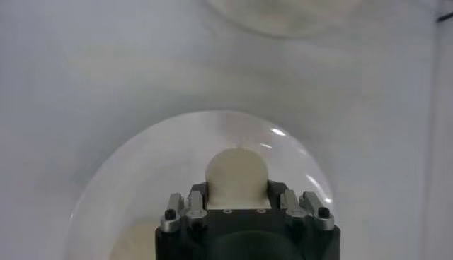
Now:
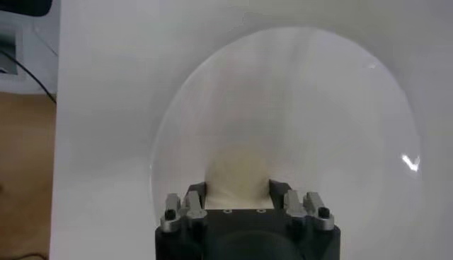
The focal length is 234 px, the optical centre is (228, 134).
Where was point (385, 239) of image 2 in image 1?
out of view
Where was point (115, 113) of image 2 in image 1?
[36, 186]
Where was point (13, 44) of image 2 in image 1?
out of view
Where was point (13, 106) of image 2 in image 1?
out of view
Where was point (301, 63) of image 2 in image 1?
[219, 138]
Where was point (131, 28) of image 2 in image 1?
[58, 107]
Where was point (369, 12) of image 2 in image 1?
[284, 89]
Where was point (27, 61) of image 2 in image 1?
out of view
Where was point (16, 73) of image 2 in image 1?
out of view
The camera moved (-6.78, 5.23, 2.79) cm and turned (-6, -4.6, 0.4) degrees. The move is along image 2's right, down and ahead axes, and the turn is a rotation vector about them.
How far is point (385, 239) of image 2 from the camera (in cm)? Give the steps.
Match in image 1: out of view, so can't triangulate
Estimated depth: about 29.6 cm
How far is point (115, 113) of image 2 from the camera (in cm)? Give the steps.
Match in image 1: (36, 186)
Lens distortion: small
Without the rotation = (36, 186) rotated by (6, 4.6, -0.4) degrees = (69, 160)
Shift in y = 160 - 113 = 47 px
Pixels from centre = 160 - 134 = 26 px
Depth = (focal length * move down - pixels from centre * move ahead) / shift = (234 * 5.23 - 26 * 2.79) / 47 = (1223.82 - 72.54) / 47 = 1151.28 / 47 = 24.5 cm
